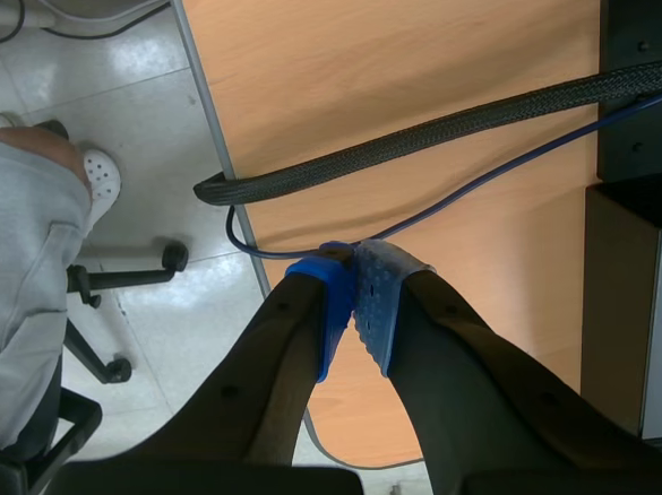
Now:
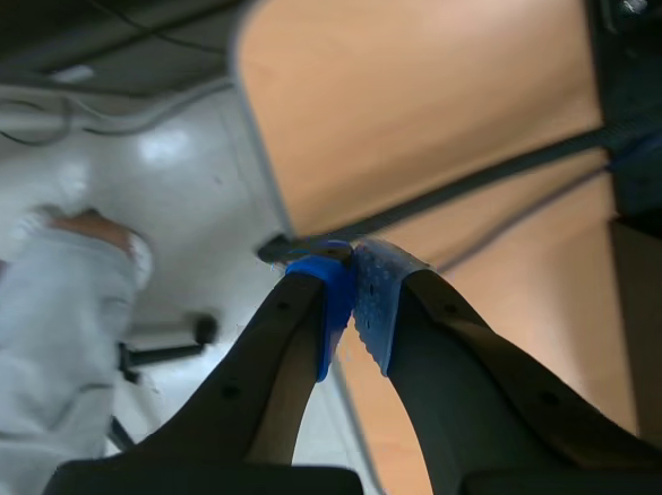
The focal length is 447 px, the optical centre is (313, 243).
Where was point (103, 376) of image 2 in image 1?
[52, 301]
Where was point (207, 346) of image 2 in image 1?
[176, 273]
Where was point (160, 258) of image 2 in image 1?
[128, 179]
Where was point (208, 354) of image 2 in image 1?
[176, 280]
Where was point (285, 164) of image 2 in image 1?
[227, 90]
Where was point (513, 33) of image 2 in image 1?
out of view
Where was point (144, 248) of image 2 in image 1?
[111, 168]
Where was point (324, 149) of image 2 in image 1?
[273, 76]
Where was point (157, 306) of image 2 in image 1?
[126, 229]
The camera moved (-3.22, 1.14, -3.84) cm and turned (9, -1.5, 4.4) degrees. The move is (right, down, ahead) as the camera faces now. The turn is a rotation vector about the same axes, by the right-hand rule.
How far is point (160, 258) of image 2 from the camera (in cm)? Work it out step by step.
Same point in image 1: (128, 179)
Lens distortion: small
With the camera's turn undone = (128, 179) rotated by (-9, 1.5, -4.4) degrees = (141, 264)
Shift in x = 141 - 160 = -19 px
Pixels from centre = 141 - 313 = -172 px
Depth = (focal length × move right - pixels from centre × move ahead) / shift = (447 × (-3.22) - (-172) × (-3.84)) / (-19) = (-1439.34 - 660.48) / (-19) = -2099.82 / (-19) = 110.5 cm
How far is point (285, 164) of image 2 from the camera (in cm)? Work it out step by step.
Same point in image 1: (227, 90)
Lens distortion: small
With the camera's turn undone = (227, 90) rotated by (-9, 1.5, -4.4) degrees = (234, 172)
Shift in x = 234 - 285 = -51 px
Pixels from centre = 234 - 313 = -79 px
Depth = (focal length × move right - pixels from centre × move ahead) / shift = (447 × (-3.22) - (-79) × (-3.84)) / (-51) = (-1439.34 - 303.36) / (-51) = -1742.7 / (-51) = 34.2 cm
